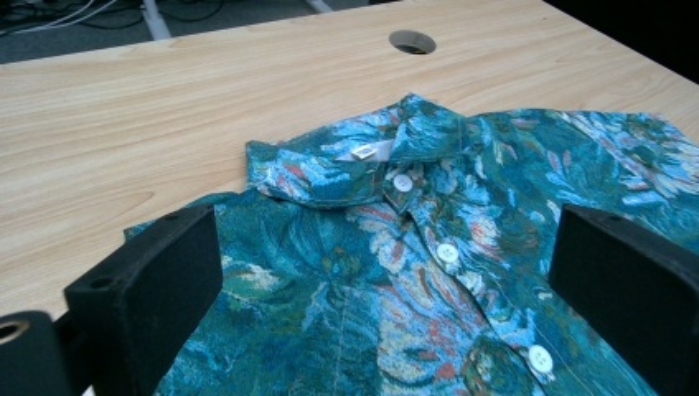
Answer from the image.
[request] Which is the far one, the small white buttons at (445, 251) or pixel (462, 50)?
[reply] Pixel (462, 50)
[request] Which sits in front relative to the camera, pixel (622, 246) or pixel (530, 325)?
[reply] Pixel (622, 246)
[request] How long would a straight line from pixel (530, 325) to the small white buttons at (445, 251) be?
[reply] 2.2 inches
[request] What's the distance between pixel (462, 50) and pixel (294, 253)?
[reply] 11.5 inches
